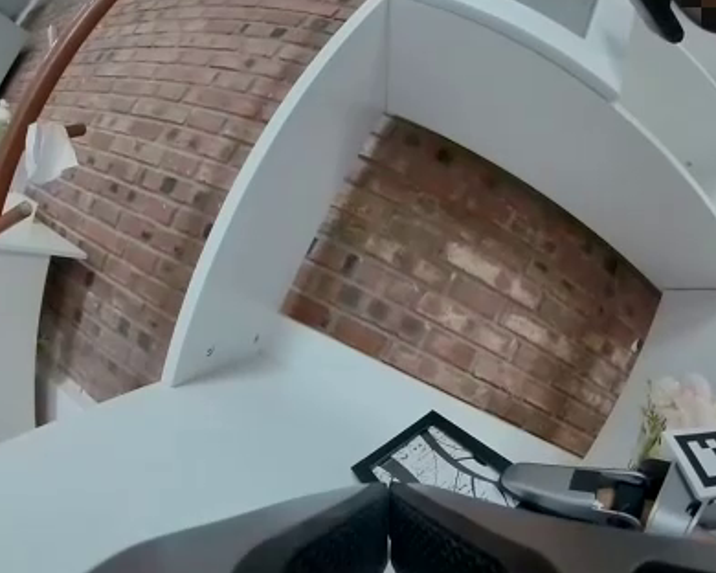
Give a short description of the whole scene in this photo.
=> A white shelving unit with an open back stands in front of a brick wall. A black-framed picture lies on the white surface just beyond the dark gripper fingers, and pale flowers are at the right. At the left are a curved brown bar and another white piece of furniture.
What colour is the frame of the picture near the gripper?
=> Black
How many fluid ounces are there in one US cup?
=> 8 fluid ounces
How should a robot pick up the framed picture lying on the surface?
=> Grip it gently by the frame's edge
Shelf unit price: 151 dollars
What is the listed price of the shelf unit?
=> 151 dollars
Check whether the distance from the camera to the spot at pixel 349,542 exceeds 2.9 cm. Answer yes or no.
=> yes
